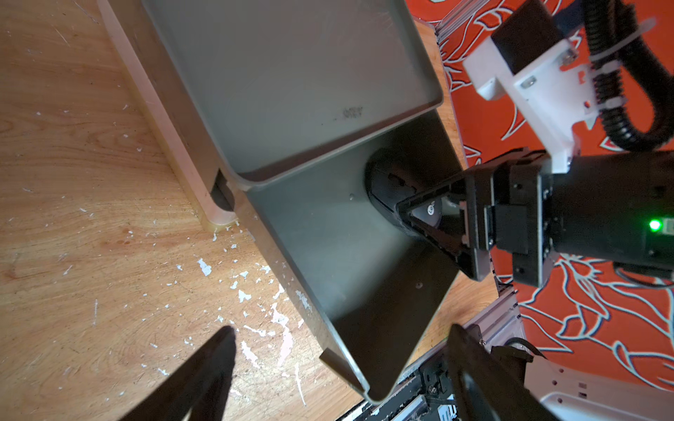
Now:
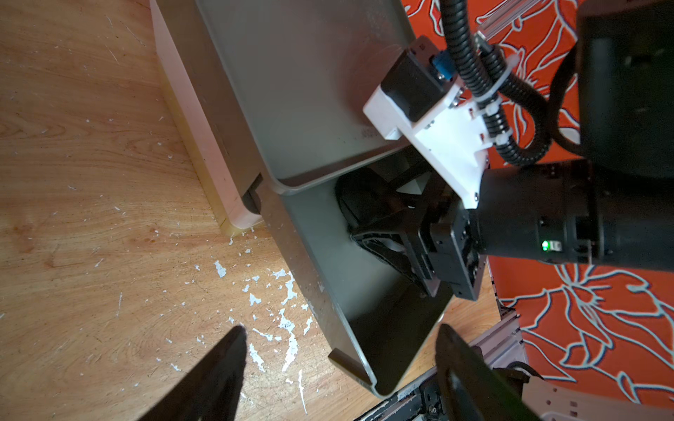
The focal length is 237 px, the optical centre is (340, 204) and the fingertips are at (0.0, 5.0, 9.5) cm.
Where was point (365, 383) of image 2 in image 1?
[357, 389]
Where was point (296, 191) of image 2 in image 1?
[265, 185]
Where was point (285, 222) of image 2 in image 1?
[256, 220]
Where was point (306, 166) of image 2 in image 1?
[279, 155]
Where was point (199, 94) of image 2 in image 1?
[150, 78]
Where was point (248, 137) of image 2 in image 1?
[201, 125]
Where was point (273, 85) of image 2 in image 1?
[232, 58]
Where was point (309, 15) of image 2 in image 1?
out of view
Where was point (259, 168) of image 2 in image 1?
[217, 163]
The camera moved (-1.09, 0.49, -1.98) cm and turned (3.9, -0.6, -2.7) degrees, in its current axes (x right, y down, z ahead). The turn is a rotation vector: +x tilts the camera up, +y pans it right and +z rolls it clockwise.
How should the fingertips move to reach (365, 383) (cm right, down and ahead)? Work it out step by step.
Same point in image 1: (357, 389)
Lens distortion: small
Without the rotation = (357, 389) rotated by (-3.9, 0.6, 2.7) degrees = (351, 417)
Parallax in y = 417 - 383 = 34 px
Pixels from centre = 417 - 204 = 213 px
Depth = (focal length * move down - pixels from centre * move ahead) / parallax = (237 * 0.49 - 213 * (-1.98)) / 34 = (116.13 - (-421.74)) / 34 = 537.87 / 34 = 15.8 cm
Right of the camera ~ 1.7 cm
Down from the camera ~ 11.3 cm
Offset = (right, down, depth) - fingertips = (1.7, 11.3, 15.8) - (0.0, 5.0, 9.5) = (1.7, 6.3, 6.3) cm
Is that point where the fingertips would close? no
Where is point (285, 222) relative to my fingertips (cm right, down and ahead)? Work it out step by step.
Same point in image 1: (256, 220)
Lens distortion: small
Without the rotation = (256, 220) rotated by (-3.9, 0.6, 2.7) degrees = (257, 232)
Parallax in x = 257 - 285 = -28 px
Pixels from centre = 257 - 340 = -83 px
Depth = (focal length * move right - pixels from centre * move ahead) / parallax = (237 * (-1.09) - (-83) * (-1.98)) / (-28) = (-258.33 - 164.34) / (-28) = -422.67 / (-28) = 15.1 cm
Right of the camera = (x - centre x) * depth / focal length = (285 - 340) * 15.1 / 237 = -3.5 cm
Down from the camera = (y - centre y) * depth / focal length = (222 - 204) * 15.1 / 237 = 1.1 cm
Offset = (right, down, depth) - fingertips = (-3.5, 1.1, 15.1) - (0.0, 5.0, 9.5) = (-3.5, -3.9, 5.6) cm
Is that point where the fingertips would close? no
